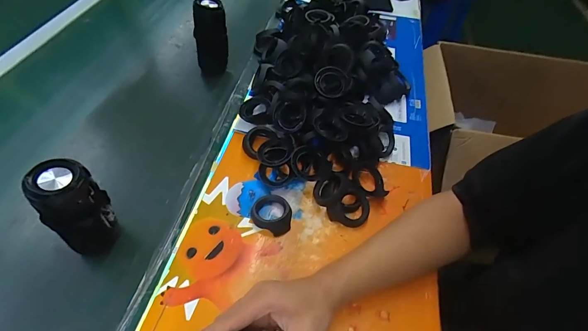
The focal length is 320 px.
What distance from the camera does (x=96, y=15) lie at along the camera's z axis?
1.06m

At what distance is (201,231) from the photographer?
479mm

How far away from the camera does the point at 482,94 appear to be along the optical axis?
3.483 ft

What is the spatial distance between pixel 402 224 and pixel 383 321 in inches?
5.06

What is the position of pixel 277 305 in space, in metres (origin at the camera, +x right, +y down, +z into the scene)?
(-0.018, 0.148, 0.340)

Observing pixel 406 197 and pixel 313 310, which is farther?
pixel 406 197

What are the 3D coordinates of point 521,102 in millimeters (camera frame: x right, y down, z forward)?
(749, -207, 1053)

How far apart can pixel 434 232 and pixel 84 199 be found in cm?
43.8

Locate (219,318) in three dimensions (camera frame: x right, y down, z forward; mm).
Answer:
(-79, 162, 338)

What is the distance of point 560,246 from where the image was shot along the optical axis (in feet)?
0.95

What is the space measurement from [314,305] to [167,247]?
0.775 ft

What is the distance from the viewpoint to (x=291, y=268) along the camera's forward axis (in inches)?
17.87

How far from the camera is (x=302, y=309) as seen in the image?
34.2cm

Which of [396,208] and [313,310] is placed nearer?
[313,310]

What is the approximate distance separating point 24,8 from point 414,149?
1.34 metres

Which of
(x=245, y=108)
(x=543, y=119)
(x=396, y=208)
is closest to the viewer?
(x=396, y=208)

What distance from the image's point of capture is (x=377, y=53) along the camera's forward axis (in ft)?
2.21

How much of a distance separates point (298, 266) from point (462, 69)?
2.887ft

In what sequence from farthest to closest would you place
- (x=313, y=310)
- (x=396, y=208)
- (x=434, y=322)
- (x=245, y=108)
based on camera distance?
(x=245, y=108)
(x=396, y=208)
(x=434, y=322)
(x=313, y=310)

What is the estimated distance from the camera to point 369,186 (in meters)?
0.55

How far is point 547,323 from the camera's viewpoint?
28.4 centimetres

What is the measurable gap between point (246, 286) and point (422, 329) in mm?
234

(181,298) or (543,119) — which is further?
(543,119)
